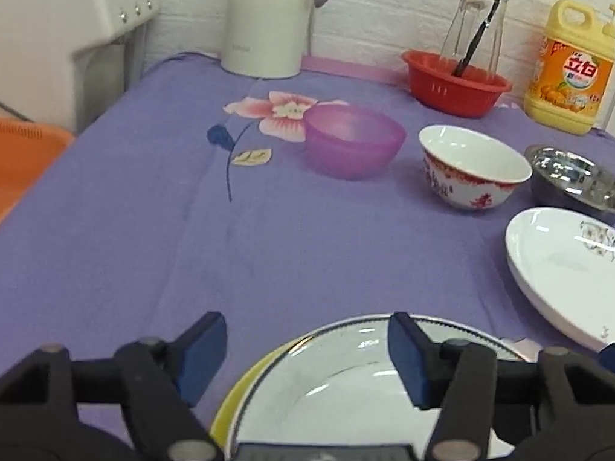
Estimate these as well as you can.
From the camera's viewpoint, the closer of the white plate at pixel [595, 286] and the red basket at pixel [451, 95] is the white plate.
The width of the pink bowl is 8.6 cm.
